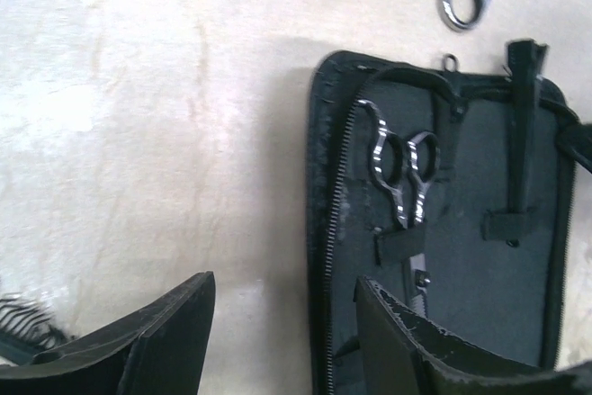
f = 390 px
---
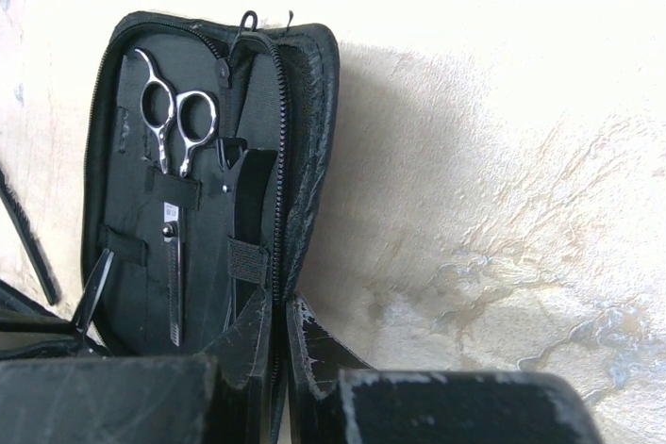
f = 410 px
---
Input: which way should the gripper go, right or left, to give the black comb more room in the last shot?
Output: Right
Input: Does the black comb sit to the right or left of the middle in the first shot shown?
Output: Left
